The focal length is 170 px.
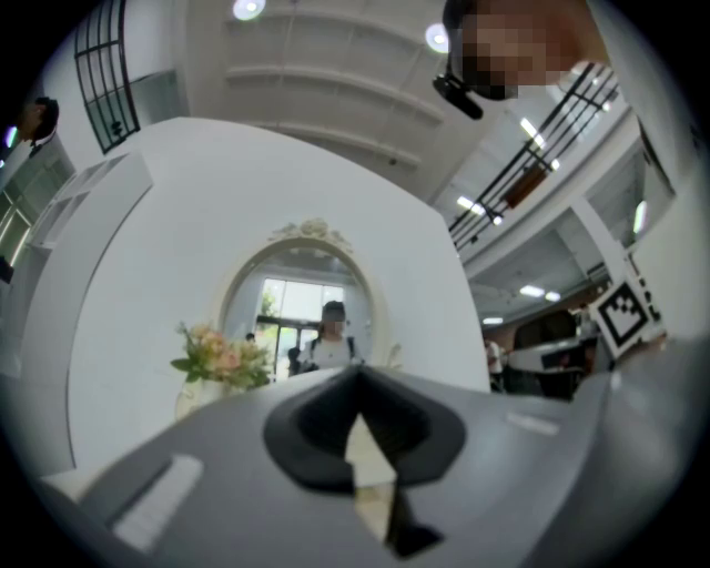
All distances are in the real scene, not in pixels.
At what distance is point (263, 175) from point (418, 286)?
0.941 m

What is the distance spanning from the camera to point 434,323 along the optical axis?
0.613 m

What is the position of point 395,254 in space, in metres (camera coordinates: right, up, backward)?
(0.168, 0.127, -0.711)

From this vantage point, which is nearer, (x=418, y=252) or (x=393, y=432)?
(x=393, y=432)

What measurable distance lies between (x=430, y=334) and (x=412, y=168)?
5.426 meters

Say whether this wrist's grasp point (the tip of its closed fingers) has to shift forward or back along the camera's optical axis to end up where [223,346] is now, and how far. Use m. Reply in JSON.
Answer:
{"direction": "forward", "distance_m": 0.156}

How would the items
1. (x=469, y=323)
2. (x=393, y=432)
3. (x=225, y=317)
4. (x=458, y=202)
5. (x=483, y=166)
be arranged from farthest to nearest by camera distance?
(x=458, y=202), (x=483, y=166), (x=469, y=323), (x=225, y=317), (x=393, y=432)

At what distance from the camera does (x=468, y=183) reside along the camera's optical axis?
3865mm

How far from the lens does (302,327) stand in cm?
50.9

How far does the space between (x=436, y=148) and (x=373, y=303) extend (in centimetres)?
540.5

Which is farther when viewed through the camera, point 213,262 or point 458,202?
point 458,202

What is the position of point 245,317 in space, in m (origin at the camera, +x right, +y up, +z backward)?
(-0.344, -0.106, -0.457)

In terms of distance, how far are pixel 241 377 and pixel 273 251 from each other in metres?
0.399

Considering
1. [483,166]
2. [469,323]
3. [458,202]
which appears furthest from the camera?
[458,202]

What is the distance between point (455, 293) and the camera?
0.736m

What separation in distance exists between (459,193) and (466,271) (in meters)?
2.950

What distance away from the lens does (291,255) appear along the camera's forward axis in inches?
22.70

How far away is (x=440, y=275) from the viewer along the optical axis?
75.6 centimetres

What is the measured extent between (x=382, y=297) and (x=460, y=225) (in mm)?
3984

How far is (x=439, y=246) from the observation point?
864 mm

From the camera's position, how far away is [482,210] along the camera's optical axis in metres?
2.955

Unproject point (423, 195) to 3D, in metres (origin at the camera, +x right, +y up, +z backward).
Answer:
(1.958, 2.602, -4.412)

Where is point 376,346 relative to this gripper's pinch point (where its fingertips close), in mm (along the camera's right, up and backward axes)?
(50, -131, -359)

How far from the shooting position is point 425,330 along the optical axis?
0.587 metres

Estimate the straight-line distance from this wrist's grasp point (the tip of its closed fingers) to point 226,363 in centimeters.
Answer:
30.6

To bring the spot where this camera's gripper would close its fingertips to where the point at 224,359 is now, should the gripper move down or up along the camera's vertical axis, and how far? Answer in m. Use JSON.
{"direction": "down", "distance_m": 0.092}

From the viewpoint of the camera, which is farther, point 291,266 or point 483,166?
point 483,166
